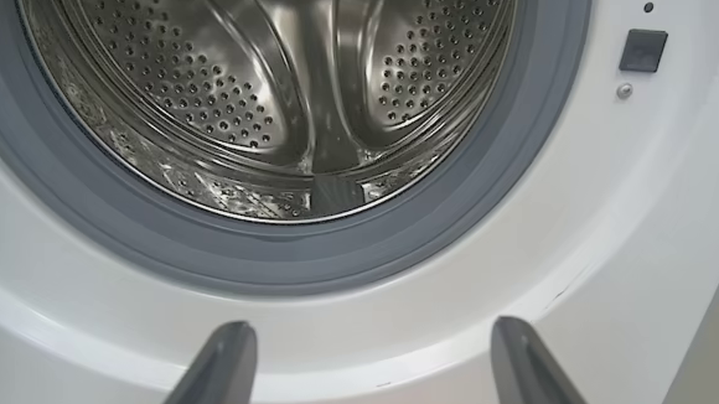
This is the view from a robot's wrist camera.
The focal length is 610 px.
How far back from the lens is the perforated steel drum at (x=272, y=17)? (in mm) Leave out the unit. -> 613
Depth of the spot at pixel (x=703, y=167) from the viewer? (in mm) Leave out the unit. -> 354
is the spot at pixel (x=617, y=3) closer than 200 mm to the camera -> no
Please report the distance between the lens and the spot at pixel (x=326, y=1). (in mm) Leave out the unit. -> 602
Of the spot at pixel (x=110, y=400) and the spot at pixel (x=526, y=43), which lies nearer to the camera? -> spot at pixel (x=526, y=43)
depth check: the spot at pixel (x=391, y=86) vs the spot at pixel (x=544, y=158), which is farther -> spot at pixel (x=391, y=86)
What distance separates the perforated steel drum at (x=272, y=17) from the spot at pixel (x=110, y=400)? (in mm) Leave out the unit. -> 387
